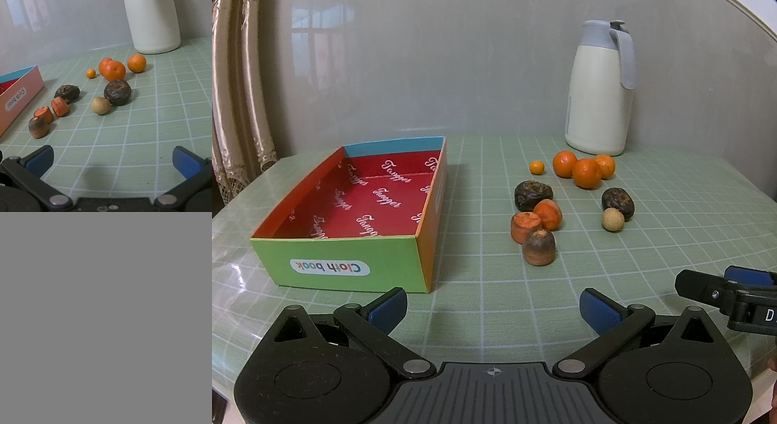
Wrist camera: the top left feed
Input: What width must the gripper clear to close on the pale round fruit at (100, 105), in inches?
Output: To grasp the pale round fruit at (100, 105), the gripper must open about 1.1 inches.
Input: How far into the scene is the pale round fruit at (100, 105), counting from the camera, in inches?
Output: The z-distance from the camera to the pale round fruit at (100, 105) is 9.8 inches.
